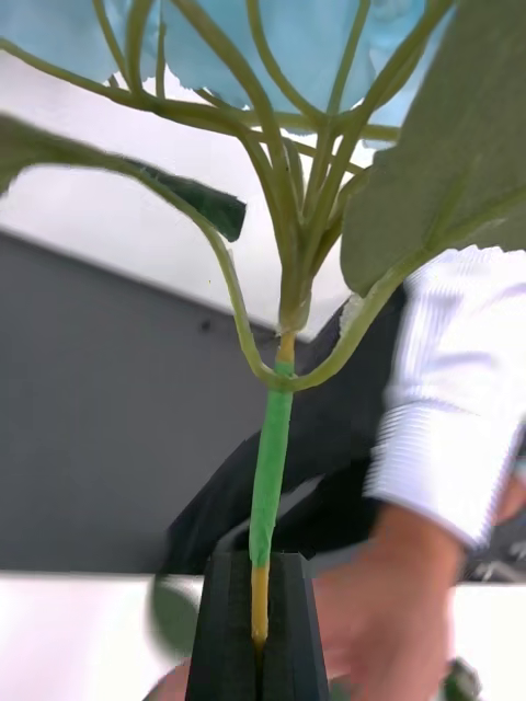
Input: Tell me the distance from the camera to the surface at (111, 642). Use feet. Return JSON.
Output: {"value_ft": 1.1}
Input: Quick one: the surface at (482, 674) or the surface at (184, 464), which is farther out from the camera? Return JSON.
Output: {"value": "surface at (184, 464)"}
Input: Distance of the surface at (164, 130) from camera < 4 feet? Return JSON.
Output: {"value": false}
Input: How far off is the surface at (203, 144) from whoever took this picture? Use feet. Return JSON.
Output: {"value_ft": 5.2}
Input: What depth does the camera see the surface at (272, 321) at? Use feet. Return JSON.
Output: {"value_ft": 7.3}
